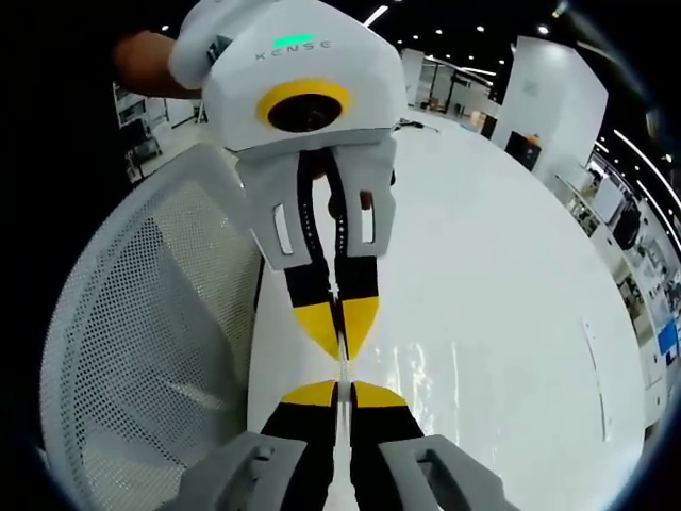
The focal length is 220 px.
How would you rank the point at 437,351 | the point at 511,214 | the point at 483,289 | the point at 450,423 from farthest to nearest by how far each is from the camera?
the point at 511,214 > the point at 483,289 > the point at 437,351 > the point at 450,423

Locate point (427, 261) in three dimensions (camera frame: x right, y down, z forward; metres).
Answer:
(0.121, -0.017, 0.302)

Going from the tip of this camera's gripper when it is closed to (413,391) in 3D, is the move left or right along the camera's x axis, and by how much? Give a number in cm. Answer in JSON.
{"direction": "right", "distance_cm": 5.9}

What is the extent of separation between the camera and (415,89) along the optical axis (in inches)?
158.97

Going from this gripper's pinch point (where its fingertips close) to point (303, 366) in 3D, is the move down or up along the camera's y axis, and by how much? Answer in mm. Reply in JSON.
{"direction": "down", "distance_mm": 34}

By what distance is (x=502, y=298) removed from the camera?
0.895 feet

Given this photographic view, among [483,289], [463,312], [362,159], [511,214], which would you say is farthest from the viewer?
[511,214]

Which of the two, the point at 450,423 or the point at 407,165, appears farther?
the point at 407,165

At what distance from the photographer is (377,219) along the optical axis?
114 millimetres

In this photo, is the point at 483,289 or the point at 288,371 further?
the point at 483,289

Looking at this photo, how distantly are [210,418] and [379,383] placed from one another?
0.165 m

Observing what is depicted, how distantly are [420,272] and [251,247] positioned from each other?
22.7cm

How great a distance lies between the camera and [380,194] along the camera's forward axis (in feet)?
0.356

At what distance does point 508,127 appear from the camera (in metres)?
1.686

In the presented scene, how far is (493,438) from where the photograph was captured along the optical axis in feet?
0.501

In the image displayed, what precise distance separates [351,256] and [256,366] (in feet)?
0.490

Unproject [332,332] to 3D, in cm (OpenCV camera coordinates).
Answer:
(-0.6, 3.8, 14.0)

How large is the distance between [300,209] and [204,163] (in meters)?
0.202

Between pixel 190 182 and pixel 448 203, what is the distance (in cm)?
45.0

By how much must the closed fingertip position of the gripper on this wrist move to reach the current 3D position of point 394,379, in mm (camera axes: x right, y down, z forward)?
(40, 49, 71)

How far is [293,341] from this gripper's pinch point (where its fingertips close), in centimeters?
10.7

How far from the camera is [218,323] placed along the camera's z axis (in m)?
0.204

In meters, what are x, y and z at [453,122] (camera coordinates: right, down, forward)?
(0.842, -1.130, 1.250)

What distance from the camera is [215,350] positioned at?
188 millimetres

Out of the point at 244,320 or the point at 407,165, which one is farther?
the point at 407,165

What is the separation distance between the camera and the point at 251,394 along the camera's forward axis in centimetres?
17.6

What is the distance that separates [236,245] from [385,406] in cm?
24.7
